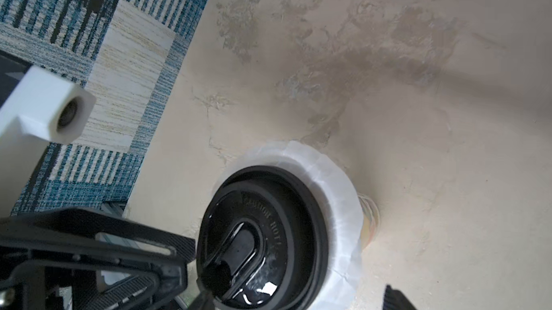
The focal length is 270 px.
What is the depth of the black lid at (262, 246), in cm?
16.5
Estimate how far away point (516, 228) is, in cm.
25.0
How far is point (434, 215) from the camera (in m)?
0.283
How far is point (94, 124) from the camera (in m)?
0.502
